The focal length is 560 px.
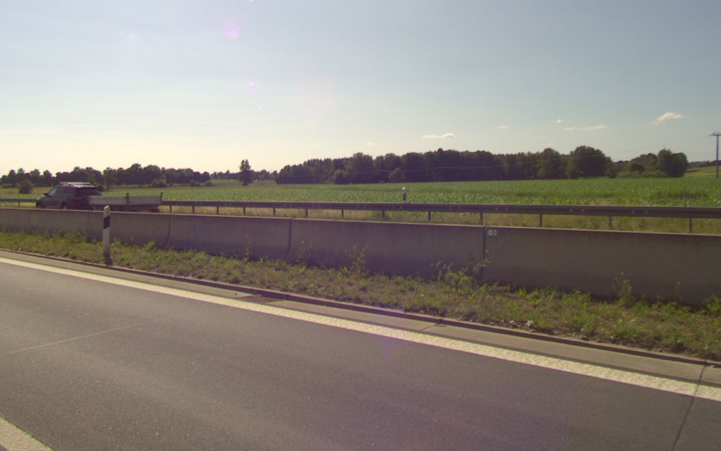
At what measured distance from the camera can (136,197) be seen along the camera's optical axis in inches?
933

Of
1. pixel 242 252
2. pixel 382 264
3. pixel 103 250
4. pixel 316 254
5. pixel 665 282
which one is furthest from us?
pixel 103 250

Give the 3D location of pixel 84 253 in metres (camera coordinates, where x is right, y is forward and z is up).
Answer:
(-6.32, 12.13, -0.64)

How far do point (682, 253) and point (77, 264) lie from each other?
1047 centimetres

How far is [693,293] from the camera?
6.50m

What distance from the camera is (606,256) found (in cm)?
702

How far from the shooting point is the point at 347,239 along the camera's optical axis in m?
9.11

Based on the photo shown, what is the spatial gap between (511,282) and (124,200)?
19366 millimetres

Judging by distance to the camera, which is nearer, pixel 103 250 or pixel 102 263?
pixel 102 263

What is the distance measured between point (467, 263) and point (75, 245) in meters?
9.95

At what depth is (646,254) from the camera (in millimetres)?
6838

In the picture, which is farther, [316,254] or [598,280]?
[316,254]

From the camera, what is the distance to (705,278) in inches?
257

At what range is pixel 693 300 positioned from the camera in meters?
6.49

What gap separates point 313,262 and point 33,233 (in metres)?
10.6

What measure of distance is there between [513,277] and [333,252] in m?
2.94

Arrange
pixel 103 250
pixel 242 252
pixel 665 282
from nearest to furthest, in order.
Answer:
pixel 665 282
pixel 242 252
pixel 103 250

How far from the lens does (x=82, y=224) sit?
13741mm

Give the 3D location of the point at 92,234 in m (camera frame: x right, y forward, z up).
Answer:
(-6.78, 13.42, -0.23)

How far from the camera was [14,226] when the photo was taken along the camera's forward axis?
16.1 m

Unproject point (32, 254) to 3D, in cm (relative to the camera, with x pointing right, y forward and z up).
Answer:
(-791, 1264, -72)

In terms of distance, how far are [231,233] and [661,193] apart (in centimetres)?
4511

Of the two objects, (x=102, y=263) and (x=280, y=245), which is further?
(x=102, y=263)
